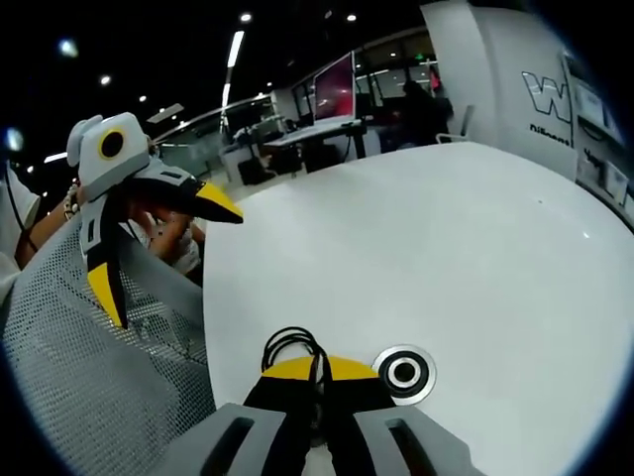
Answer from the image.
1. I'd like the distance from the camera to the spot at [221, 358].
Somewhere near 15.3 centimetres.
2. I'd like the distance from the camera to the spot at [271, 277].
Somewhere near 22.4 centimetres.
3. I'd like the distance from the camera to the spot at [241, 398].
Somewhere near 12.2 centimetres.
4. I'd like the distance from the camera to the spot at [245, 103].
Somewhere near 328.6 centimetres.
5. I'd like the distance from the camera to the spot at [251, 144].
Somewhere near 270.4 centimetres.
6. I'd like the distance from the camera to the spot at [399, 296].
Somewhere near 16.9 centimetres.
